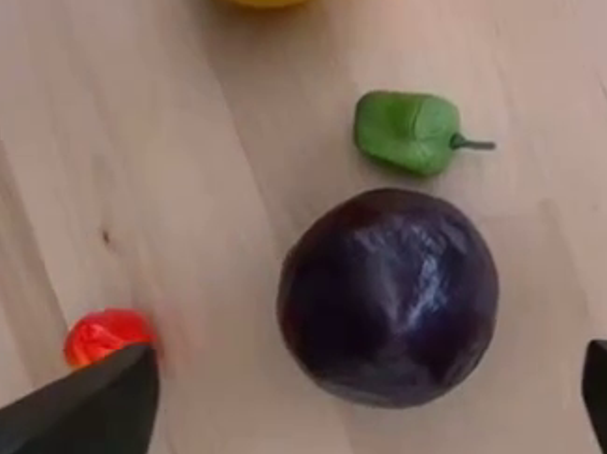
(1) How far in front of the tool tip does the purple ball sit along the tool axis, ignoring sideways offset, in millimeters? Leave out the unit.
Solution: 54
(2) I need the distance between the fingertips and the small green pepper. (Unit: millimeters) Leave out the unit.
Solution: 104
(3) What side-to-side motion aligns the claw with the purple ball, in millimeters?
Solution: 10 right
